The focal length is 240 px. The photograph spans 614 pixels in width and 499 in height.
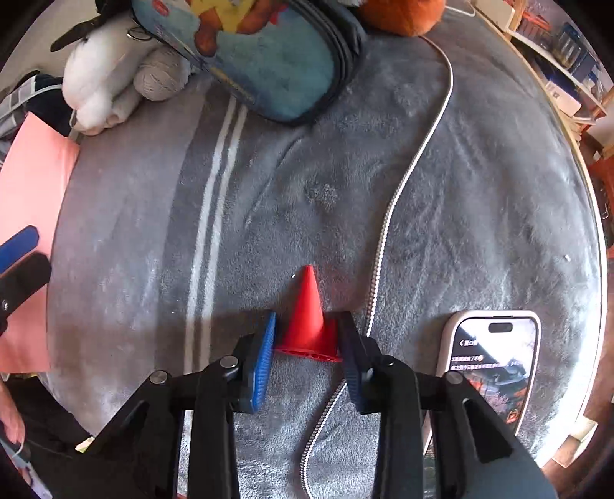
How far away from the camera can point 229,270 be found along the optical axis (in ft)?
0.43

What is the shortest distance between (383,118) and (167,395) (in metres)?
0.19

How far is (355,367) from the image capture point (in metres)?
0.08

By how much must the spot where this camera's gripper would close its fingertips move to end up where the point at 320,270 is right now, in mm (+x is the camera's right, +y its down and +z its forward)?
(7, -28, -4)

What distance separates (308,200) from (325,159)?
0.094ft

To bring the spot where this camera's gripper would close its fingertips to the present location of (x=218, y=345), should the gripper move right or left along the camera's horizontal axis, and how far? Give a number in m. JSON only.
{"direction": "left", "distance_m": 0.051}

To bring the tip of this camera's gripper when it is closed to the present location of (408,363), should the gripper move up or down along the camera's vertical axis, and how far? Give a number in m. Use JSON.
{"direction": "down", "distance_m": 0.023}

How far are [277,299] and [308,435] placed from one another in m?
0.09

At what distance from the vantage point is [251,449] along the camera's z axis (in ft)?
0.37

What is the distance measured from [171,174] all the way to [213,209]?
5.4 centimetres

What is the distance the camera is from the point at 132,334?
0.13 m

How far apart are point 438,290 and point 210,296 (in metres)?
0.13

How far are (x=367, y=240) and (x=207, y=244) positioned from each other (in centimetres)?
9.3

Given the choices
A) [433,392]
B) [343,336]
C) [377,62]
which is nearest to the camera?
[433,392]

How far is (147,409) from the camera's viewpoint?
0.05 meters

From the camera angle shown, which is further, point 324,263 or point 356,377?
point 324,263

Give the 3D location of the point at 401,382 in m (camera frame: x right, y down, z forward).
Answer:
(0.032, 0.042, 0.066)

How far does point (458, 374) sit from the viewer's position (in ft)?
0.22

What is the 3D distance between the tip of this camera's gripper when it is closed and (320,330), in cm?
2.1

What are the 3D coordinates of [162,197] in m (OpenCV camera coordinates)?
(-0.104, -0.042, 0.147)

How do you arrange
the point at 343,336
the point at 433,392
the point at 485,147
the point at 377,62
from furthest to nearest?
the point at 377,62, the point at 485,147, the point at 343,336, the point at 433,392

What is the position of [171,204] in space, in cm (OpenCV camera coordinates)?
(-9.3, -3.5, 14.4)

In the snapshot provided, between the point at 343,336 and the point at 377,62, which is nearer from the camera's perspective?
the point at 343,336

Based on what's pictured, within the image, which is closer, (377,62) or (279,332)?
(279,332)

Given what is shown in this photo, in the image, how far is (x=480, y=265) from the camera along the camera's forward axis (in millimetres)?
112

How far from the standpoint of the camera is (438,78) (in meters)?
0.13

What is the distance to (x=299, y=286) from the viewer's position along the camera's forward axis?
12.5cm
